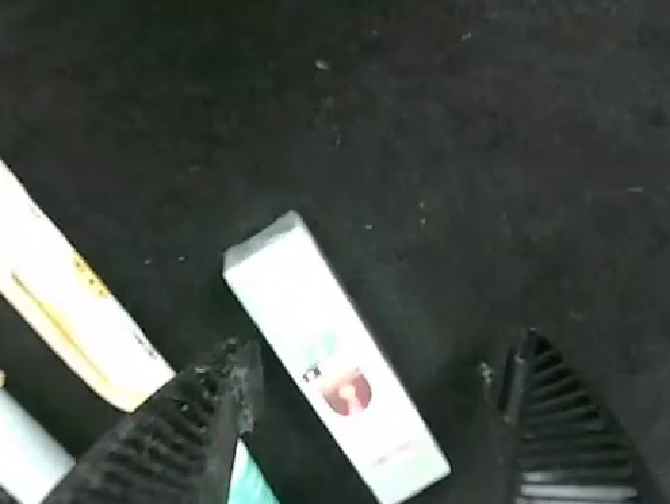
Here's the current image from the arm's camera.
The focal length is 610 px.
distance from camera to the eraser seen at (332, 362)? 118 millimetres
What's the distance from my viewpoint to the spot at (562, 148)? 128 millimetres
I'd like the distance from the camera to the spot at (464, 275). 133 millimetres
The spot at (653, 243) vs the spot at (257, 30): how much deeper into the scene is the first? 22 millimetres
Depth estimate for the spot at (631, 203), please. 133 millimetres
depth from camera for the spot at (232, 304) 128 millimetres
